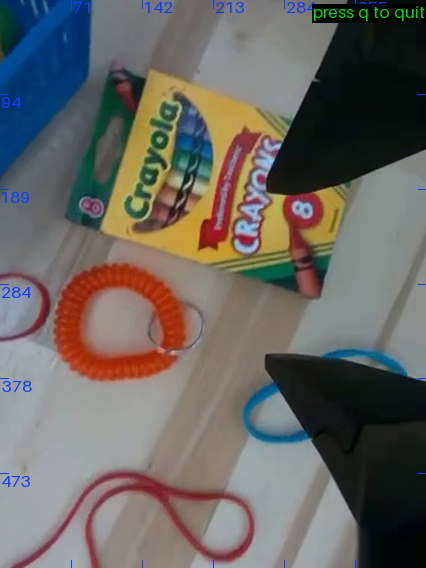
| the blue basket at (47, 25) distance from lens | 116mm |
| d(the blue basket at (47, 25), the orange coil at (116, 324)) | 105mm |
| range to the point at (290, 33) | 184mm |
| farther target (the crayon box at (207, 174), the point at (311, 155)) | the crayon box at (207, 174) |
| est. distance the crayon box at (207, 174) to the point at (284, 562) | 177mm |
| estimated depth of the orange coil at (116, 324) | 165mm |
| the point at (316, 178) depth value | 97mm |
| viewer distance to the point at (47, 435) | 159mm |
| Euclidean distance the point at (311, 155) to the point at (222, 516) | 155mm |
